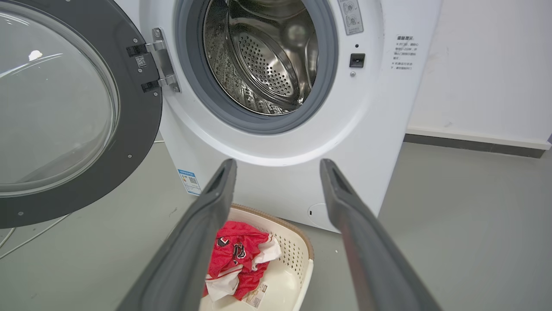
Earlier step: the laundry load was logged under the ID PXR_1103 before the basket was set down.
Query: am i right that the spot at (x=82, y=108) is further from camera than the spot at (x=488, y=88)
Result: no
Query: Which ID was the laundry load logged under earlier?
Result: The laundry load was logged under PXR_1103.
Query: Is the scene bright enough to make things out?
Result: Yes, the scene is evenly and brightly lit, so the main objects are easy to make out.
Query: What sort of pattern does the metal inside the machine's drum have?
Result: Lots of small round holes.
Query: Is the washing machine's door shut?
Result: No, it's open.
